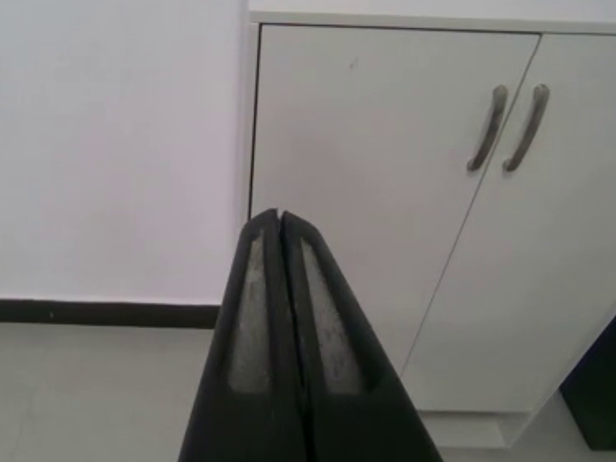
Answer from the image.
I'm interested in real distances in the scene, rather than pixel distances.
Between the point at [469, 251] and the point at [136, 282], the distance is sixty-three centimetres.
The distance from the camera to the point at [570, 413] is one hundred seven centimetres.
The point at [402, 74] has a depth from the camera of forty-nine centimetres.
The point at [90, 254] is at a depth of ninety-four centimetres.
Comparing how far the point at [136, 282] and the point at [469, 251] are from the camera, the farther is the point at [136, 282].
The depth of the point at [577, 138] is fifty-six centimetres.
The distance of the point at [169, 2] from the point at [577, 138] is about fifty centimetres.
